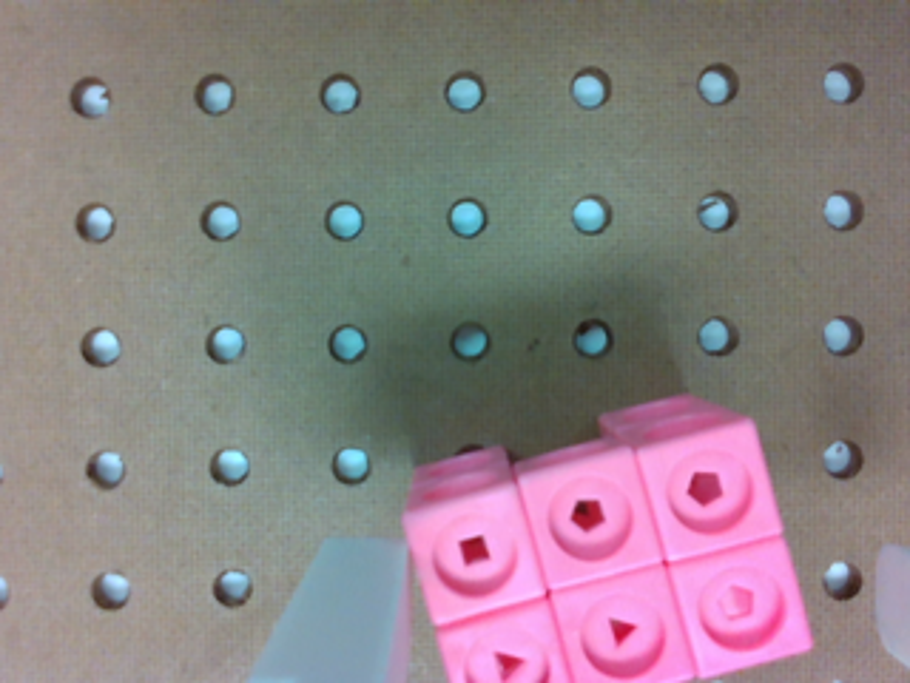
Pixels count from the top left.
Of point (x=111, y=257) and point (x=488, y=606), point (x=111, y=257) is lower.
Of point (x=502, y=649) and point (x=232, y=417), point (x=232, y=417) is lower.
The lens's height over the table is 7 in.
